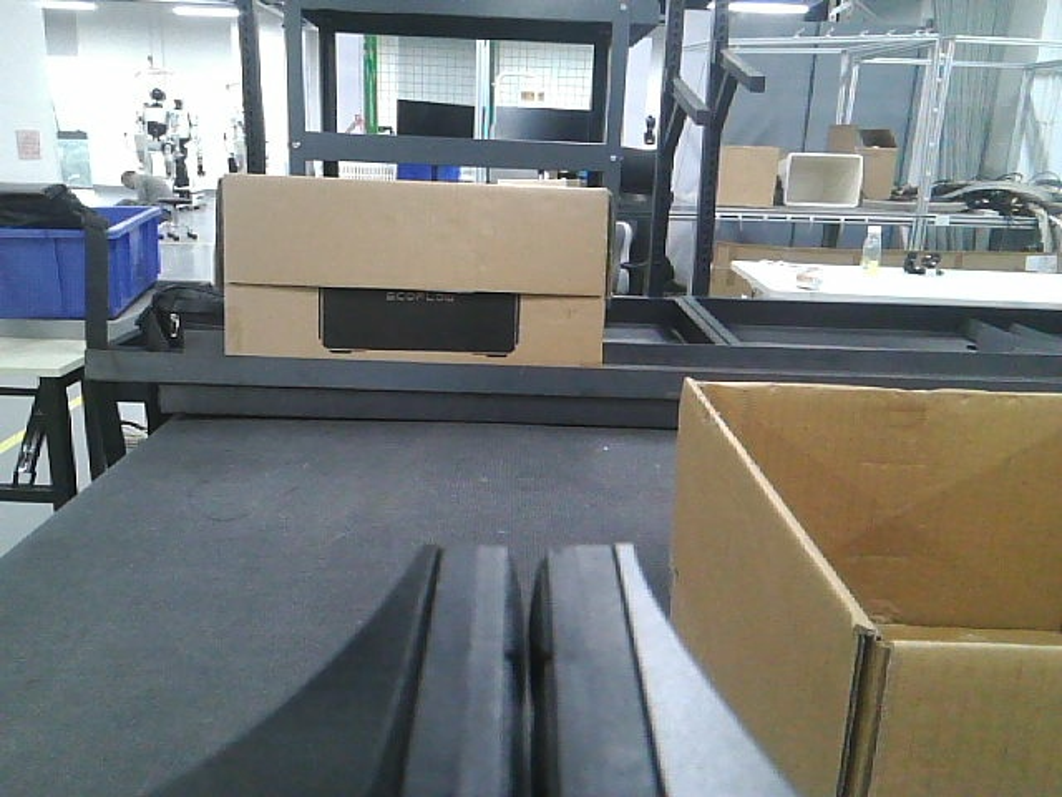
Input: Of two statements, 'the carton at (349, 269) is left of the centre' and 'the carton at (349, 269) is right of the centre', which is false, the second or the first? Return JSON.
Output: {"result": "the second"}
Input: In a selfie-style mirrored version of this photo, is the blue bin at (42, 261) on the left side? Return JSON.
Output: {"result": "no"}
